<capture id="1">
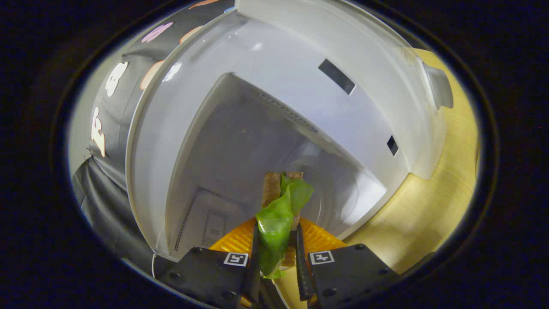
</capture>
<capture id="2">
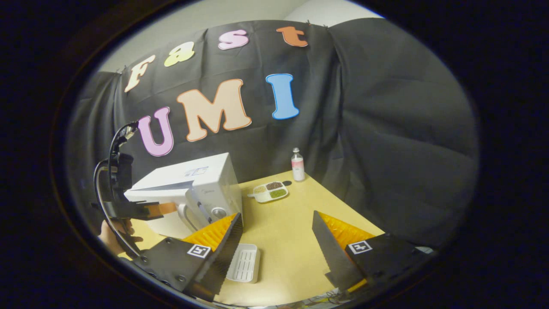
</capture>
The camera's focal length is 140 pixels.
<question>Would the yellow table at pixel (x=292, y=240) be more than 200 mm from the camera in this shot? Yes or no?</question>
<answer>yes</answer>
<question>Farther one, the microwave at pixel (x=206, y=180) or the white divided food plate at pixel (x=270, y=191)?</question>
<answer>the white divided food plate</answer>
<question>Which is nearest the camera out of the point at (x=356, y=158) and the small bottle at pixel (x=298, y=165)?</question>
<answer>the small bottle at pixel (x=298, y=165)</answer>
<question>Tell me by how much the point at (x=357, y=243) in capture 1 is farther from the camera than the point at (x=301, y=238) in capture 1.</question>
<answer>48 mm</answer>
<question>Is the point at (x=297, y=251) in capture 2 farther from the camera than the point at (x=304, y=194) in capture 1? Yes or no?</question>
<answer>yes</answer>
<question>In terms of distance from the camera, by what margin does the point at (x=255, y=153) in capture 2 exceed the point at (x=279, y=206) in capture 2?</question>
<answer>215 mm</answer>
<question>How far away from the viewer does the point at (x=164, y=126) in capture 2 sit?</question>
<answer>573 mm</answer>
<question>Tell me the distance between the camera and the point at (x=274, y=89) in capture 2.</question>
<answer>649 mm</answer>
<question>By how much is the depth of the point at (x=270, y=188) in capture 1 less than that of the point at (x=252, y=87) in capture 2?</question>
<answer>487 mm</answer>
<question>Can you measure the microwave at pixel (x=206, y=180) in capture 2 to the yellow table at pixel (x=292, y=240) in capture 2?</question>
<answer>327 mm</answer>
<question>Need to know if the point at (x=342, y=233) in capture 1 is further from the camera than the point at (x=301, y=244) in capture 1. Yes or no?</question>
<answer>yes</answer>
